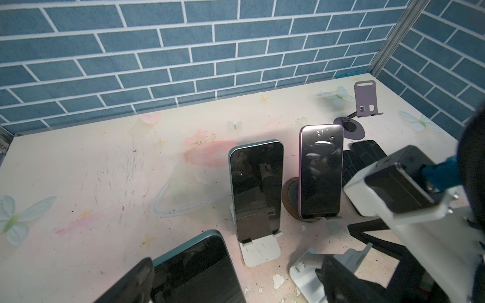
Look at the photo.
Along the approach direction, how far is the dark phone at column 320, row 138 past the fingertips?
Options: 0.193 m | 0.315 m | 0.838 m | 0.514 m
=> 0.193 m
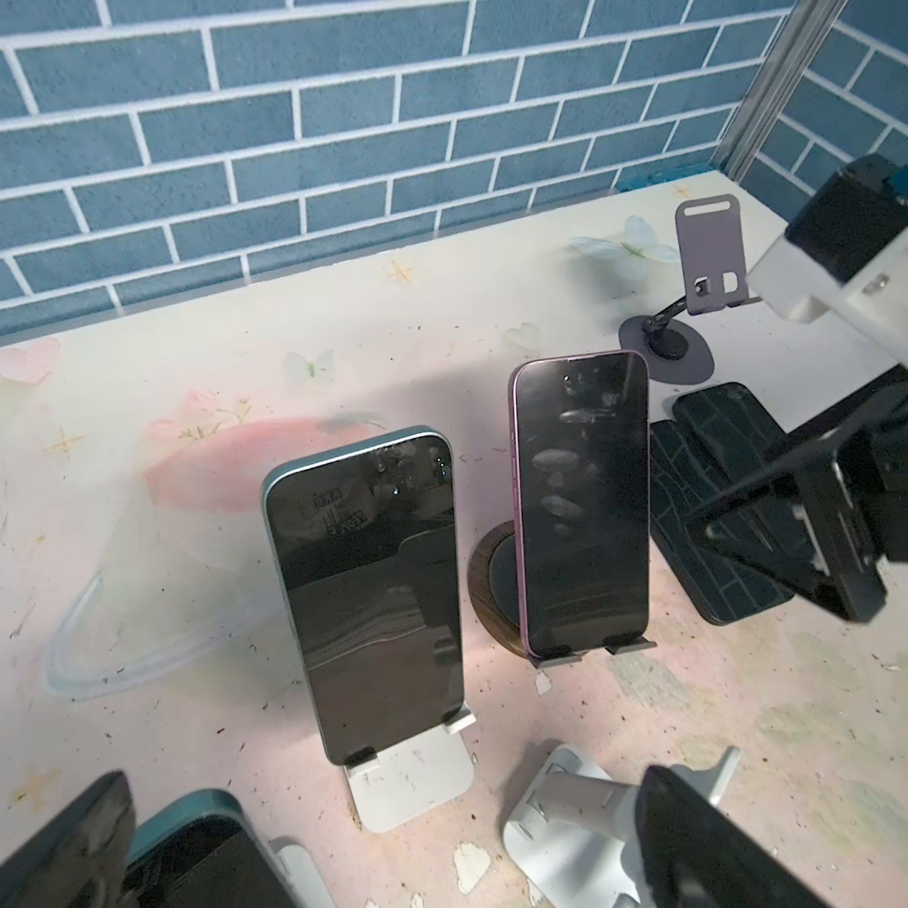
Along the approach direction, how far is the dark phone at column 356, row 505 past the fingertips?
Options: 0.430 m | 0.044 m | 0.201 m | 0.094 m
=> 0.094 m
